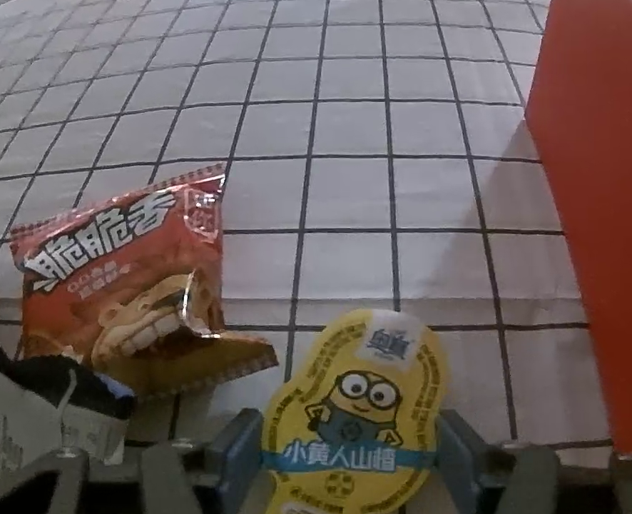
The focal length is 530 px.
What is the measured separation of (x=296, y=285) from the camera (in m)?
0.21

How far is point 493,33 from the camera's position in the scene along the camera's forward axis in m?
0.33

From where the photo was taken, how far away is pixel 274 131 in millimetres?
268

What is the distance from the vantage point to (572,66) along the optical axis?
7.63 inches

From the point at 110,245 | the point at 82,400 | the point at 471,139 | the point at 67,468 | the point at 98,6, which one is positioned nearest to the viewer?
the point at 67,468

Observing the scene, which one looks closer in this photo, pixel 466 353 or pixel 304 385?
pixel 304 385

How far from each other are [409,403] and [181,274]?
84 millimetres

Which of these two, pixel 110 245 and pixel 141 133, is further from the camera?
pixel 141 133

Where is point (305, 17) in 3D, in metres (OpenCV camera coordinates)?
(-0.009, -0.169, 0.349)

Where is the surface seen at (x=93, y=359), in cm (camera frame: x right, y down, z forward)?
(-6.9, 3.0, 15.1)

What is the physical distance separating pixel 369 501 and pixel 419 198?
0.469 ft

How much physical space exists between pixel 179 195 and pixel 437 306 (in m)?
0.11

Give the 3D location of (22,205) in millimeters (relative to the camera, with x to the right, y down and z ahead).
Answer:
(-157, -29, 252)

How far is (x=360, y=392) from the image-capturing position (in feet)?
0.45

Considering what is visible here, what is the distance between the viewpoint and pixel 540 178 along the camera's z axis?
0.23 m

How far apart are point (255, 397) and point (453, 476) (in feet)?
0.29

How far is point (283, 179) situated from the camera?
0.803 feet

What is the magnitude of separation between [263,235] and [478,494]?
0.15 metres

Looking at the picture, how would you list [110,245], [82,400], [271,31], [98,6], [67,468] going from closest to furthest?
[67,468] → [82,400] → [110,245] → [271,31] → [98,6]

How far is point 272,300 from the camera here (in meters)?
0.20

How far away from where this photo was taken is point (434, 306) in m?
0.20

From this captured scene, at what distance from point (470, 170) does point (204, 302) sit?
140 millimetres
